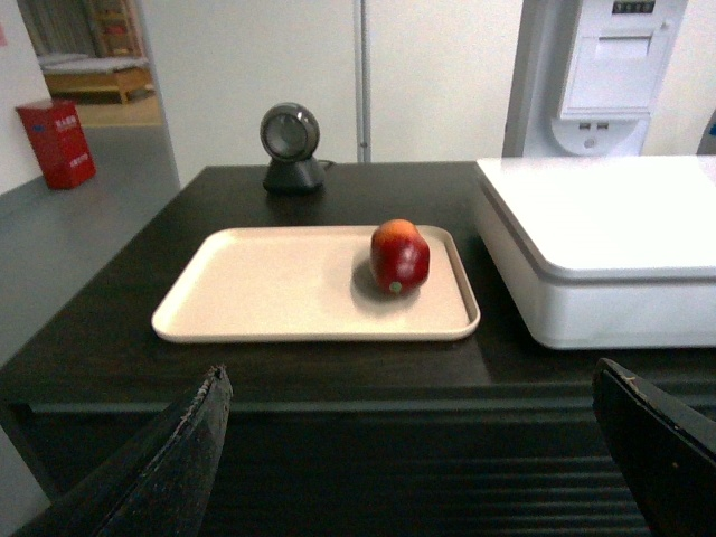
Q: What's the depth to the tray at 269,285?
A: The tray at 269,285 sits about 18.9 inches away.
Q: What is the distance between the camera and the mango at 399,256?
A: Around 16.8 inches.
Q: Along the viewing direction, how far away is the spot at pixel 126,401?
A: Looks like 14.1 inches.
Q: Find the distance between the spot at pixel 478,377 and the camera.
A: The camera is 14.2 inches from the spot at pixel 478,377.
